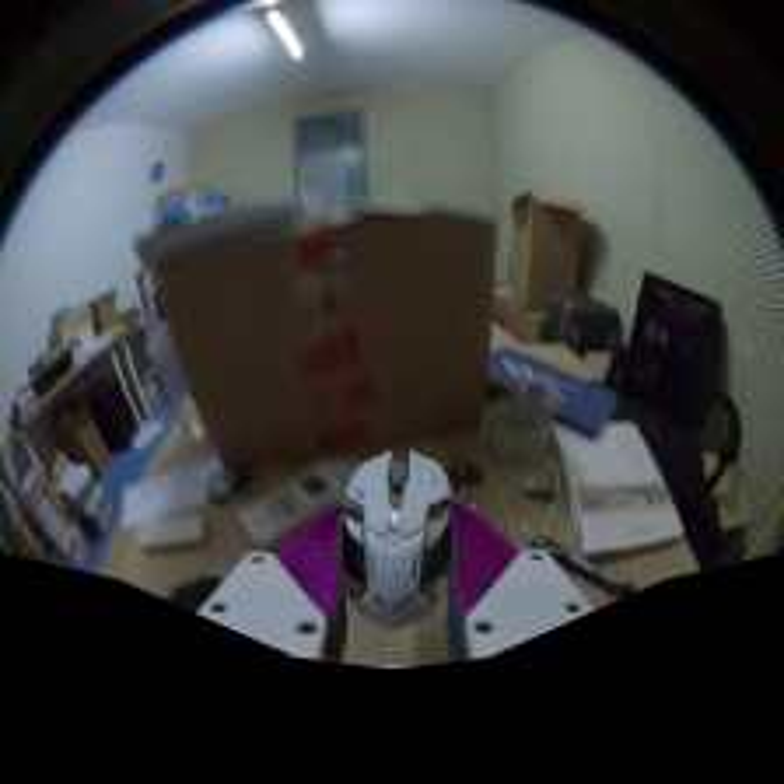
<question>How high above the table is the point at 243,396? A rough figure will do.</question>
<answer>About 12 cm.</answer>
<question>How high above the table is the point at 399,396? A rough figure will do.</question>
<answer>About 9 cm.</answer>
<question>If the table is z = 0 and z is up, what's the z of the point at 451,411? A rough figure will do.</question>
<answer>About 4 cm.</answer>
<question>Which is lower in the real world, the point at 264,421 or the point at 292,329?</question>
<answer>The point at 264,421.</answer>
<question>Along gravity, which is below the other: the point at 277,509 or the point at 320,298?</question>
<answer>The point at 277,509.</answer>
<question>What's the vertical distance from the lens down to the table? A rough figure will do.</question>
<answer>About 29 cm.</answer>
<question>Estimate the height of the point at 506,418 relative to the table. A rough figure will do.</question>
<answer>About 5 cm.</answer>
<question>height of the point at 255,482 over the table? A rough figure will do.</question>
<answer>About 0 cm.</answer>
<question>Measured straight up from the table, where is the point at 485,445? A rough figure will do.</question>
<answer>About 0 cm.</answer>
